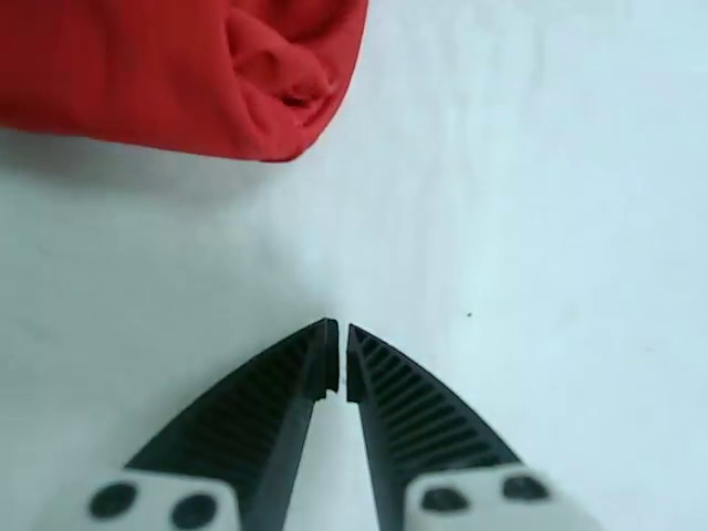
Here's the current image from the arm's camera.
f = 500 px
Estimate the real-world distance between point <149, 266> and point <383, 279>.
About 0.059 m.
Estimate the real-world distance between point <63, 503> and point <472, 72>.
About 0.128 m.
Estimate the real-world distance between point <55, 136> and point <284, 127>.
About 0.056 m.
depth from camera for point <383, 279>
About 0.134 m.
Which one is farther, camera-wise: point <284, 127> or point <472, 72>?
Point <472, 72>.
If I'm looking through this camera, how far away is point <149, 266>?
About 0.125 m.
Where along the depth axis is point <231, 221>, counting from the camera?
About 0.127 m.
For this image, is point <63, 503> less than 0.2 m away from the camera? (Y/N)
Y.
